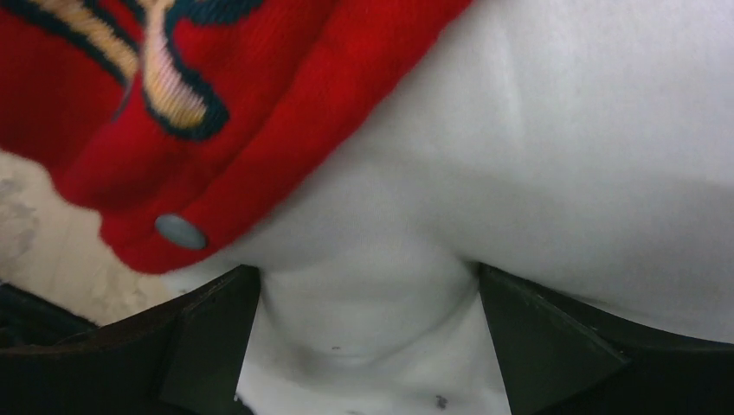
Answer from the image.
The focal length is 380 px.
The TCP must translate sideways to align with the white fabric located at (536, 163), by 4 centimetres right.
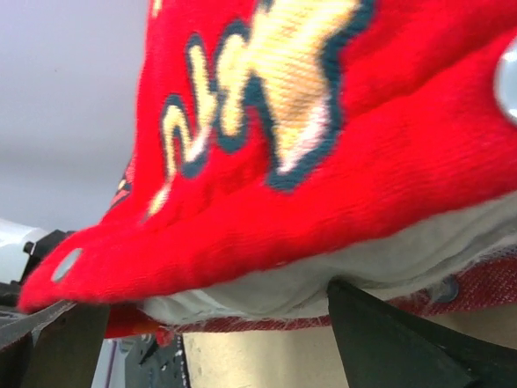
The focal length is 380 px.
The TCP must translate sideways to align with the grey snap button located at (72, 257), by 5 centimetres left.
